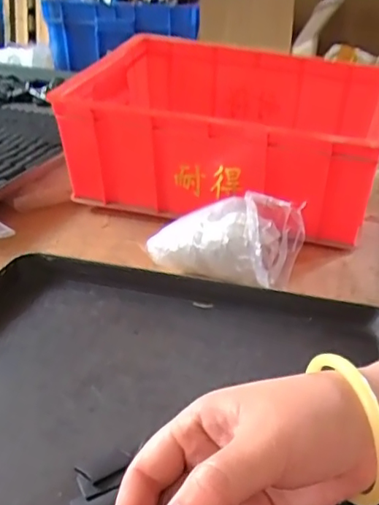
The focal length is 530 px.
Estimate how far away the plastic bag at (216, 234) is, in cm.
54.6
